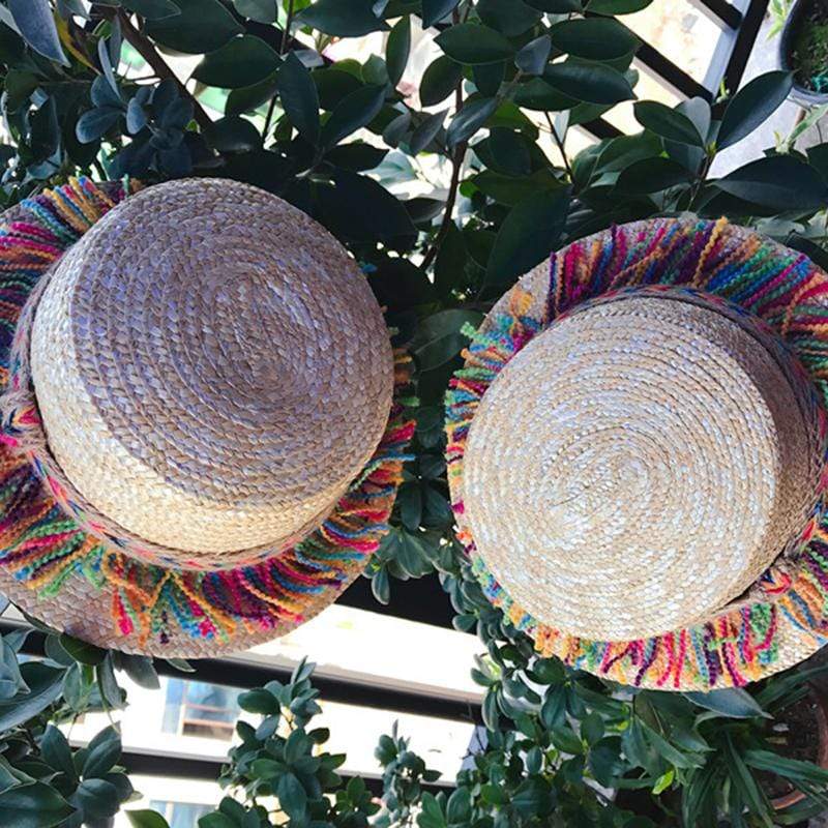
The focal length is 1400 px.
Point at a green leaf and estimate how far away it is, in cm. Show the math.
Pixel: (528, 234)
Edge pixels: (490, 283), (565, 187)
Span in pixels = √((565 - 490)² + (283 - 187)²) = 122 px
Real span ≈ 7.1 cm
Distance = focal length · real span / span in pixels = 1400 · 7.1 / 122 = 81.5 cm
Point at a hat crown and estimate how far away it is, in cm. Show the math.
Pixel: (210, 370)
Edge pixels: (170, 183), (250, 559)
Span in pixels = √((250 - 170)² + (559 - 183)²) = 384 px
Real span ≈ 19.5 cm
Distance = focal length · real span / span in pixels = 1400 · 19.5 / 384 = 71.1 cm
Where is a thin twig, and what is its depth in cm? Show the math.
Pixel: (157, 63)
Edge pixels: (112, 9), (209, 125)
Span in pixels = √((209 - 112)² + (125 - 9)²) = 151 px
Real span ≈ 9.0 cm
Distance = focal length · real span / span in pixels = 1400 · 9.0 / 151 = 83.4 cm
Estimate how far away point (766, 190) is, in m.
0.81
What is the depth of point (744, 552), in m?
0.70
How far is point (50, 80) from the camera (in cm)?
85.5
